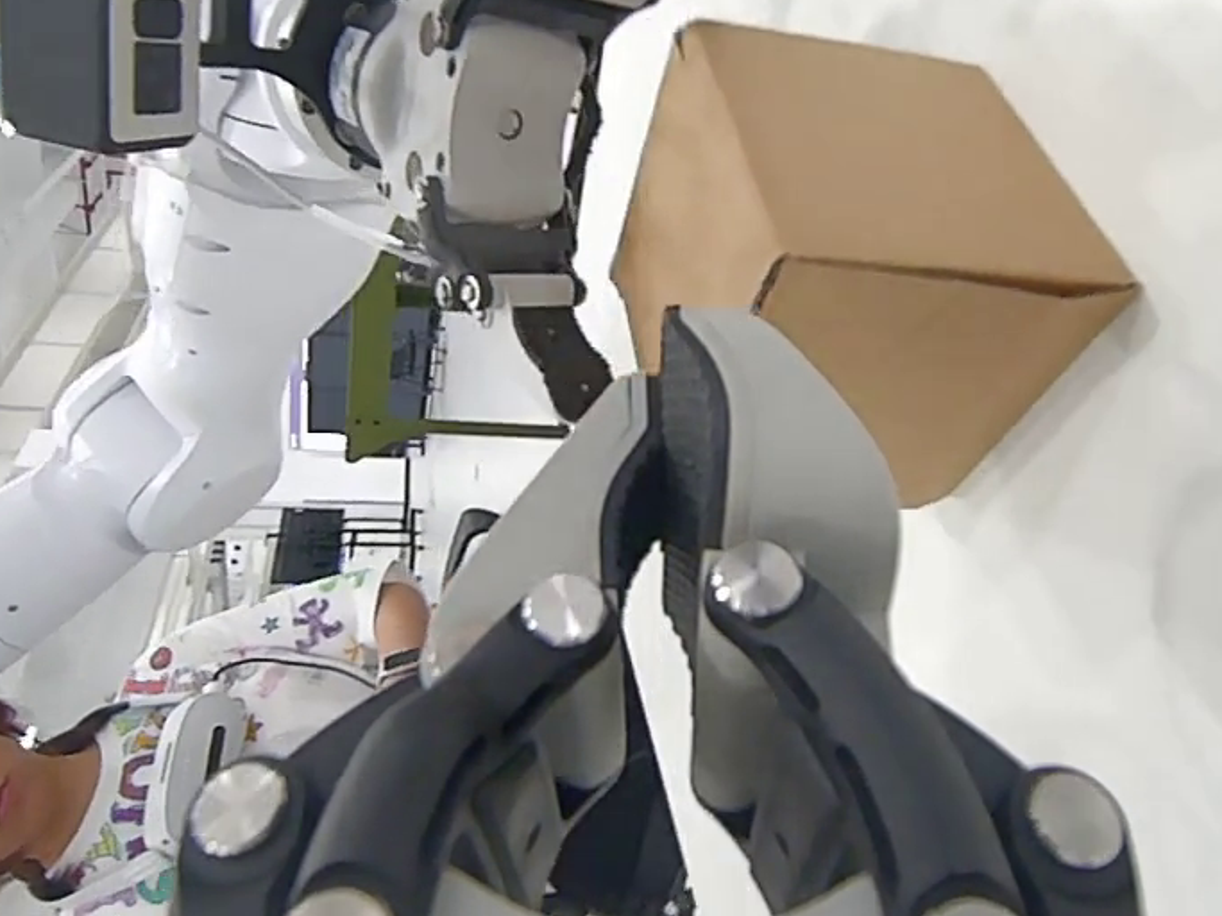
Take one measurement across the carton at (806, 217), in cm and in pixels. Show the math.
True span ≈ 11.2 cm
Edges: (648, 135), (1077, 357)
Apparent span = √((1077 − 648)² + (357 − 135)²) = 483 px
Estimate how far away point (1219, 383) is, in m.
0.157
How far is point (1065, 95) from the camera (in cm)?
19.6
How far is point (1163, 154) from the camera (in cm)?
17.0
